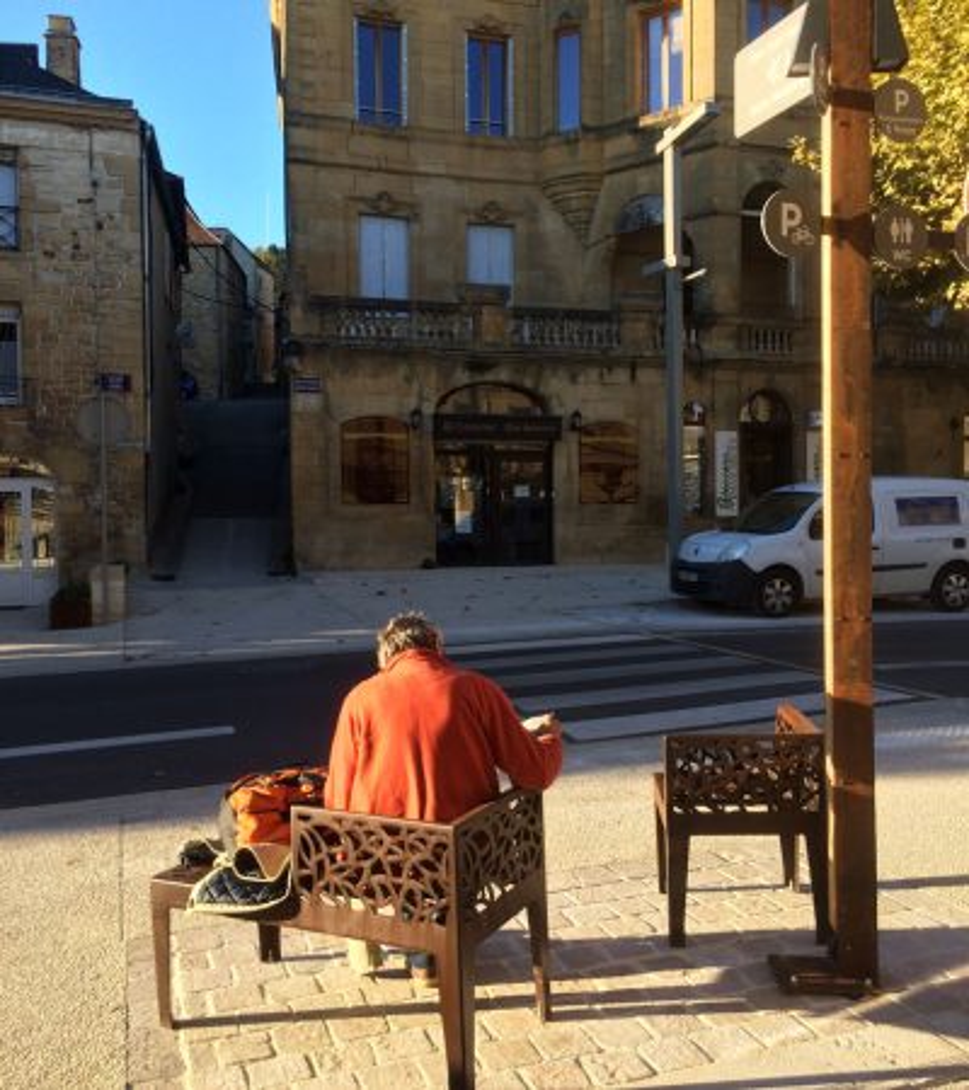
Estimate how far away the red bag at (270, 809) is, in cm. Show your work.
Endpoints: (221, 802), (322, 802)
Actual span ≈ 33.0 cm
Apparent span = 322 − 221 = 101 px
Focal length ≈ 1120 px
Distance = focal length × actual span ÷ apparent span = 1120 × 33.0 ÷ 101 = 365.9 cm
